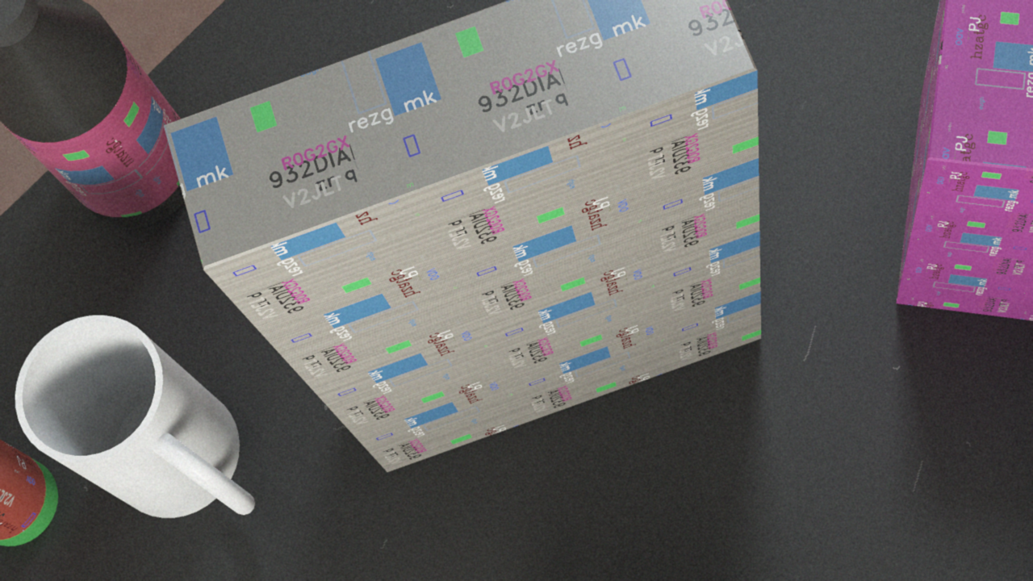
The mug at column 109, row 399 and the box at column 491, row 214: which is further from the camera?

the mug

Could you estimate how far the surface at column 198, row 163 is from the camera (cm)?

about 55.5 centimetres

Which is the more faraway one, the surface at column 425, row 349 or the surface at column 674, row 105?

the surface at column 425, row 349

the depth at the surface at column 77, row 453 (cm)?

about 77.1 centimetres

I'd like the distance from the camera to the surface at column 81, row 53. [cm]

about 74.5 centimetres

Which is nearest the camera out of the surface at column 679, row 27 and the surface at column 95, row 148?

the surface at column 679, row 27

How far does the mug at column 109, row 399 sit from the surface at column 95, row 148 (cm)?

about 11.9 centimetres

